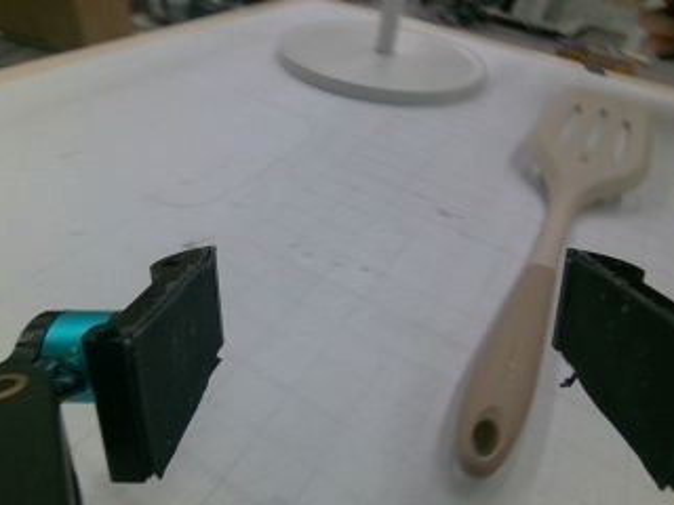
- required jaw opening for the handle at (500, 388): 1in
